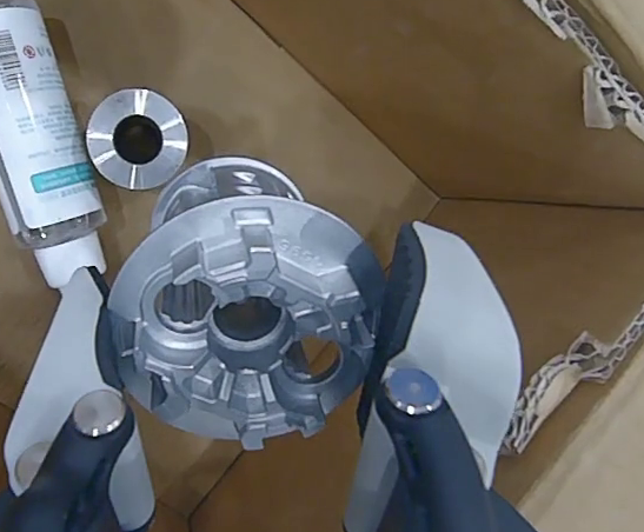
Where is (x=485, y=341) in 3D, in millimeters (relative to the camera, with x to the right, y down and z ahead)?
(26, 13, 93)

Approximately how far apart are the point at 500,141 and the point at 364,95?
0.237 ft

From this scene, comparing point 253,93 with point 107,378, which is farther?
point 253,93

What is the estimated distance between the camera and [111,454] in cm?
8.3

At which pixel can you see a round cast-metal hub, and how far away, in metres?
[244,341], 0.105 metres

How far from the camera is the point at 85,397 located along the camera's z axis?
0.088m

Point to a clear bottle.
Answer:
(21, 128)

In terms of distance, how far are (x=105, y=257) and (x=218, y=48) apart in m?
0.112

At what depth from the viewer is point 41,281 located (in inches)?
10.08

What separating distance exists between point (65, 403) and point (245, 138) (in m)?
0.200

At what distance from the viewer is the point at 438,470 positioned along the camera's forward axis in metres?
0.079

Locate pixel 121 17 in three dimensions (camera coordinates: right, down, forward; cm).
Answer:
(-9.0, -11.1, 24.6)

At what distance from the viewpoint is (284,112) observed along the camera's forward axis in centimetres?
27.5

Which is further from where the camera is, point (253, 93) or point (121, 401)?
point (253, 93)

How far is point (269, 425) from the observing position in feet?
0.375

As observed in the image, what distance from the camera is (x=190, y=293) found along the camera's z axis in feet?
0.346

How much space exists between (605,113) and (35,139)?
19.7 cm

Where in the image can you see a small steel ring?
[137, 141]

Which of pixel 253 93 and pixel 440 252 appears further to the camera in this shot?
pixel 253 93

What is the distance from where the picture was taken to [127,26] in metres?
0.247
